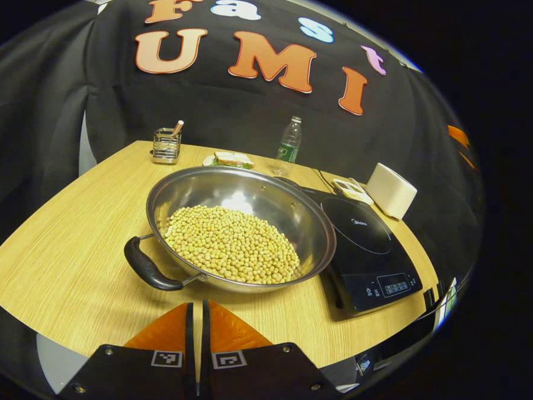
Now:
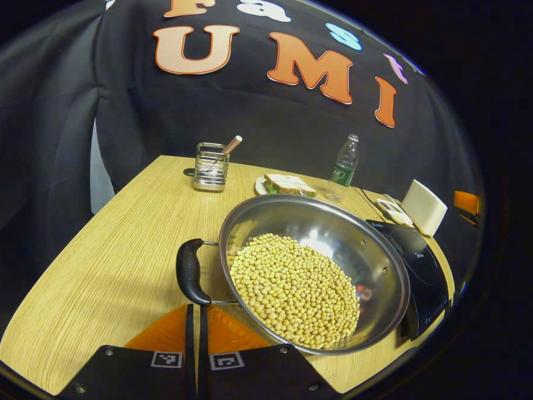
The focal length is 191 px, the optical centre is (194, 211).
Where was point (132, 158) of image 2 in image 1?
[115, 144]
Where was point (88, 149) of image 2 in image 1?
[78, 137]
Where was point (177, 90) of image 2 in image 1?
[153, 87]
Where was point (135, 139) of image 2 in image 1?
[119, 128]
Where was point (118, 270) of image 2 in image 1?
[84, 208]
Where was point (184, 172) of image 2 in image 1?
[150, 152]
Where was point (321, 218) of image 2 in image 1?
[243, 180]
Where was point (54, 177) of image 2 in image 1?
[49, 160]
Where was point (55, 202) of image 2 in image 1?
[49, 180]
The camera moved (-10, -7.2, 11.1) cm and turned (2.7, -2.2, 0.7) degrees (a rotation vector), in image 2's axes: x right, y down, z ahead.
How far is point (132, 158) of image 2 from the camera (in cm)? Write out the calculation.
Same point in image 1: (115, 144)
Lens distortion: too large to triangulate
Depth ~ 74.5 cm
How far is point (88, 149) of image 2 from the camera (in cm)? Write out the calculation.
Same point in image 1: (78, 137)
Lens distortion: too large to triangulate
Depth ~ 58.2 cm
